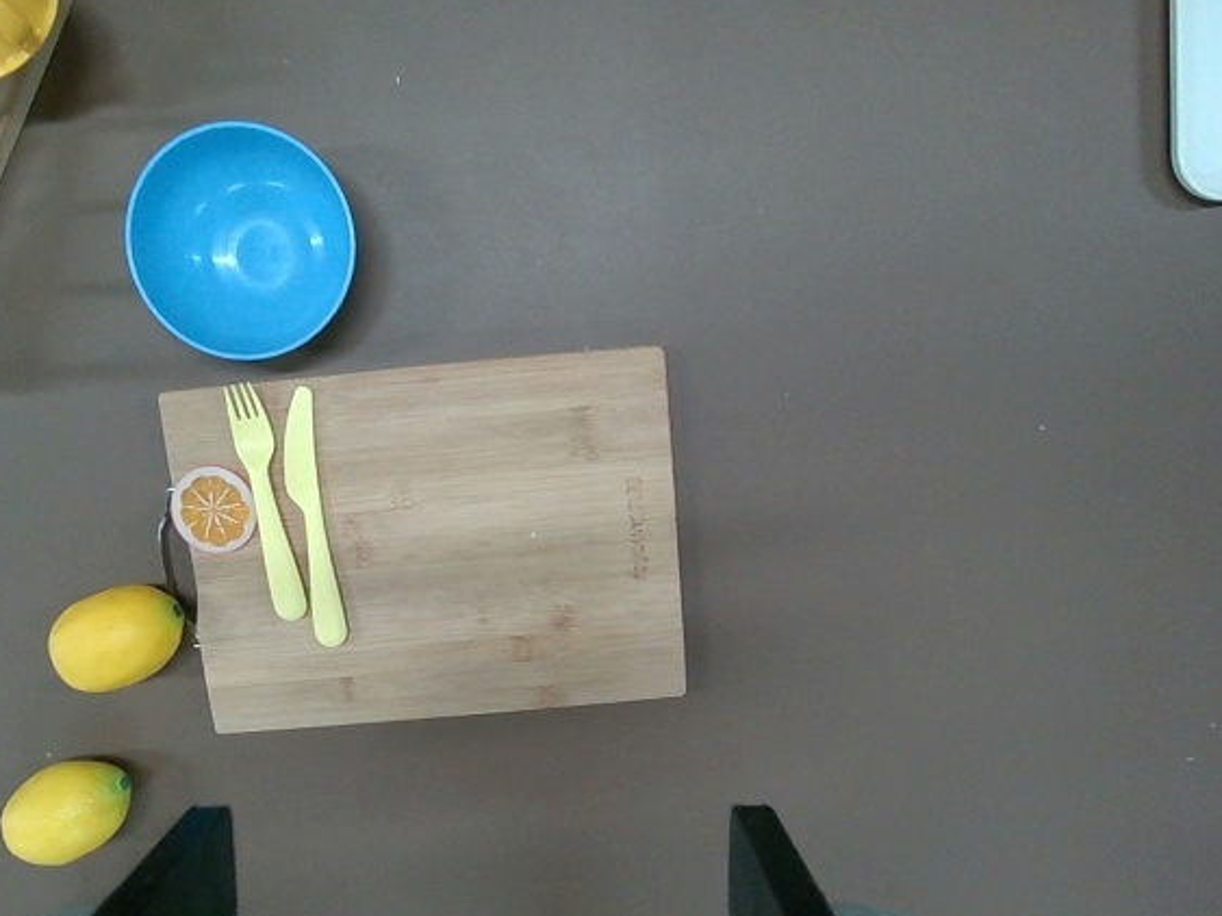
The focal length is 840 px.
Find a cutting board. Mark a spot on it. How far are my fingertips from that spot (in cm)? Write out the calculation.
Where the fingertips would meet: pixel (483, 824), depth ≈ 16.4 cm
Cutting board: pixel (467, 541), depth ≈ 56.2 cm
Ahead = object depth − fingertip depth = 56.2 − 16.4 = 39.8 cm
Right of the fingertips ≈ -3.5 cm
Down from the fingertips ≈ -3.9 cm
Total distance = √(ahead² + right² + down²) = √(39.8² + (-3.5)² + (-3.9)²) = 40.1 cm
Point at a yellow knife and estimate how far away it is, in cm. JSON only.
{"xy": [320, 519], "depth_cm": 55.8}
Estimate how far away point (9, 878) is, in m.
0.618
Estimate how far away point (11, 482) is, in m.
0.568
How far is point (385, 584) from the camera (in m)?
0.568
